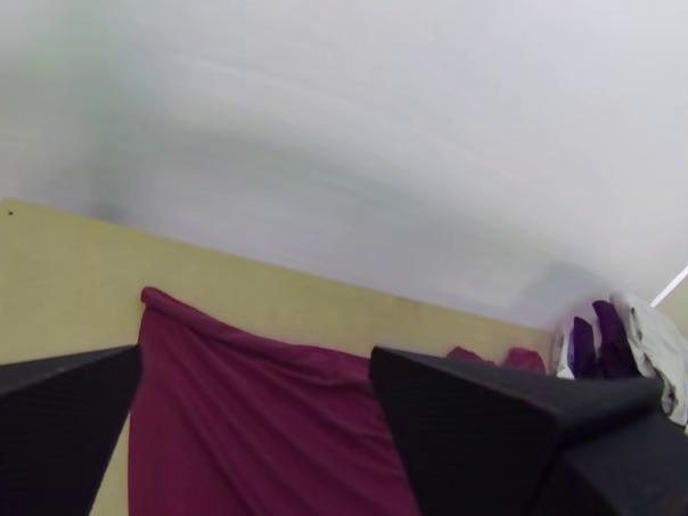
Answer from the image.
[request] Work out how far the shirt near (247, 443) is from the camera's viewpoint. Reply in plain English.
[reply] The range from the camera to the shirt near (247, 443) is 33cm.
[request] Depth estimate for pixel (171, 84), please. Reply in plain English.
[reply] Pixel (171, 84) sits 40cm from the camera.
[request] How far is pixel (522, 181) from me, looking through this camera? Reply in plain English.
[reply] The distance between the camera and pixel (522, 181) comes out to 58cm.
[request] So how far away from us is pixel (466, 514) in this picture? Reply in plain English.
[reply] Seen from the camera, pixel (466, 514) lies at a depth of 7cm.
